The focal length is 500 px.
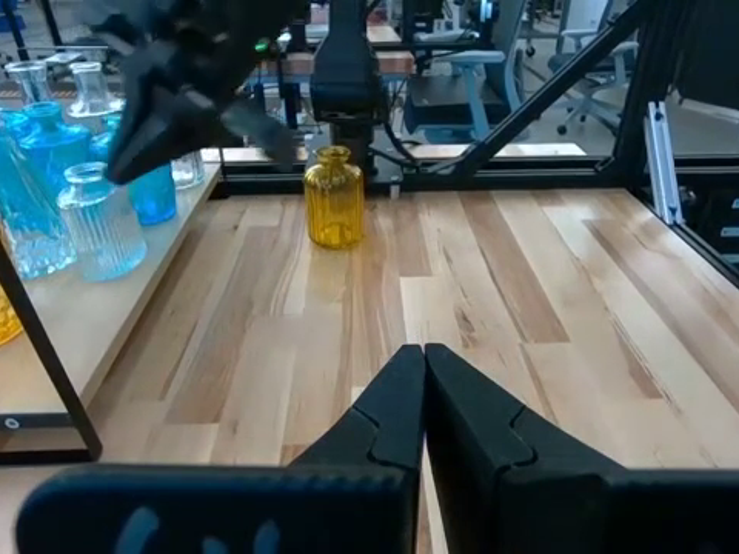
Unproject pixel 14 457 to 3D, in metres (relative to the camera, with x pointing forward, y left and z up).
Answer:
(0.314, 0.222, -0.113)

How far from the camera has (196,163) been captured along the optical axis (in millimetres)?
568

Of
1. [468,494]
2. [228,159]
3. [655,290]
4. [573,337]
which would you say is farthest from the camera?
[228,159]

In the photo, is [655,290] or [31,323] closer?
[31,323]

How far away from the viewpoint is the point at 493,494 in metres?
0.060

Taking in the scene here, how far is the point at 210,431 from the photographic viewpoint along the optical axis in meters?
0.331

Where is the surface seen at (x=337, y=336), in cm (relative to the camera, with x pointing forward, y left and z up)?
(41.2, 2.6, -4.9)

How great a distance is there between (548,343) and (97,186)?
0.375 metres

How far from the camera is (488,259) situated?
0.510 metres

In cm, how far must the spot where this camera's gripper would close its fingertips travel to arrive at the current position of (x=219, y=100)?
28.3

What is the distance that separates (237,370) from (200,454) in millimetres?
77

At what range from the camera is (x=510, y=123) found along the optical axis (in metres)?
0.617

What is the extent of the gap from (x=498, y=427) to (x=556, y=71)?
62.4 centimetres

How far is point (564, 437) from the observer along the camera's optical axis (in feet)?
0.212

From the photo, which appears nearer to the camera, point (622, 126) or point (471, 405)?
point (471, 405)

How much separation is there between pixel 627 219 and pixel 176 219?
1.646ft

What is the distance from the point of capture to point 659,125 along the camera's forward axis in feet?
1.920

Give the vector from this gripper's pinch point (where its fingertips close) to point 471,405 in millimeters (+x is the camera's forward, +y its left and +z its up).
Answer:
(-35, -2, 1)

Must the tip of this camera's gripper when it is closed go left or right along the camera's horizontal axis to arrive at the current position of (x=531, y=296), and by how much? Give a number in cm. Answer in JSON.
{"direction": "right", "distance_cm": 13.6}

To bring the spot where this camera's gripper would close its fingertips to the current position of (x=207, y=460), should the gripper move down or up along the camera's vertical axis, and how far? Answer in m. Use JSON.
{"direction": "down", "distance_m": 0.095}

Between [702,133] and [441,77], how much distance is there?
6.928 ft

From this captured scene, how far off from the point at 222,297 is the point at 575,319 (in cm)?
31.4

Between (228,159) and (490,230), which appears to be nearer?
(490,230)

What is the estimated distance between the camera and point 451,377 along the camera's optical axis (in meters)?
0.085

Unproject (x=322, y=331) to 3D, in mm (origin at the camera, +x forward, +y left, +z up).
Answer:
(417, 39, -46)

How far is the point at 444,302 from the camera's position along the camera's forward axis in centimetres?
44.9

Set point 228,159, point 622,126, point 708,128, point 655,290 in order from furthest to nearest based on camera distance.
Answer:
point 708,128
point 228,159
point 622,126
point 655,290
